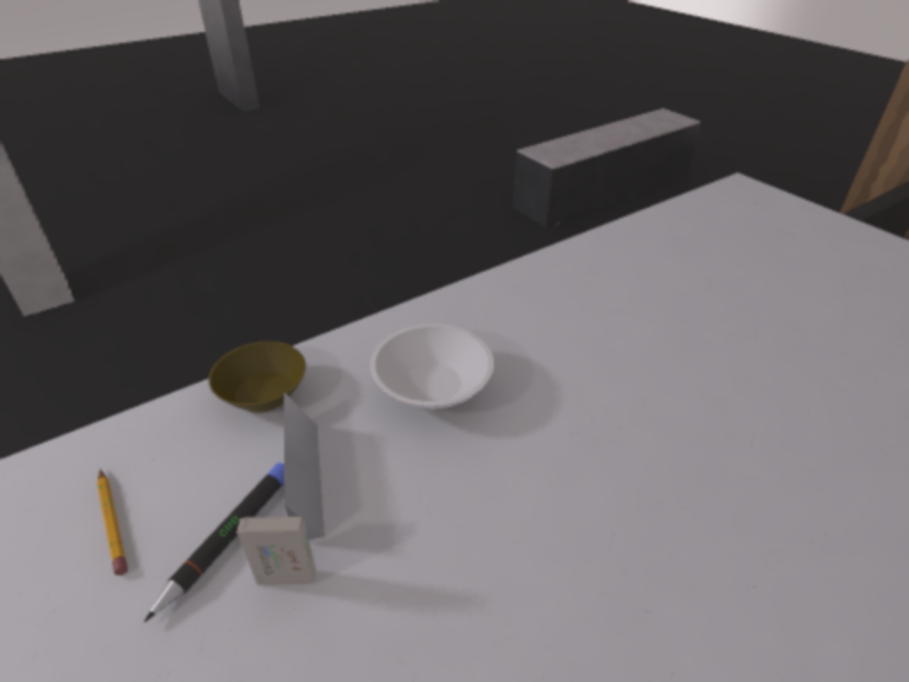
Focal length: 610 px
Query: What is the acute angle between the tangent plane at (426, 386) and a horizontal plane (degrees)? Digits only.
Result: 0
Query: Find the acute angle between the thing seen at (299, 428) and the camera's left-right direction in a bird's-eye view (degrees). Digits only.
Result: 77
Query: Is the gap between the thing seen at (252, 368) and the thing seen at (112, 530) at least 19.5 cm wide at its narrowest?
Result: No.
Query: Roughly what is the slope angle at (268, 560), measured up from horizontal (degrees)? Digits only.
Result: 90
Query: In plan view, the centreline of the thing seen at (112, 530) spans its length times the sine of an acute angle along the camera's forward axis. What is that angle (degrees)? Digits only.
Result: 59
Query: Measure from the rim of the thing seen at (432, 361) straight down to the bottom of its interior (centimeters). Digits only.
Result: 2.7
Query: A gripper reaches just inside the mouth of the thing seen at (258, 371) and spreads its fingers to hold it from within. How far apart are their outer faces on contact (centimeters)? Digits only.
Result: 8.3
